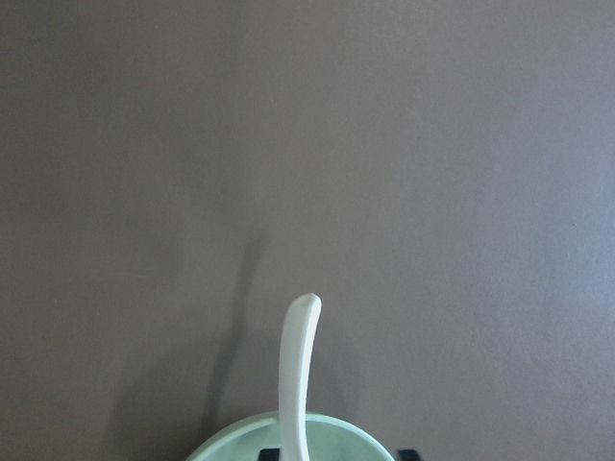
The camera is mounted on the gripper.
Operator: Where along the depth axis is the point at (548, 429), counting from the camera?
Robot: 0.315 m
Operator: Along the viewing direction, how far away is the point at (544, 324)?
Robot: 0.306 m
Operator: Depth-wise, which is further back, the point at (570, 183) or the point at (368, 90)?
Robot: The point at (570, 183)
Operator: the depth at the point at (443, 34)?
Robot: 0.265 m
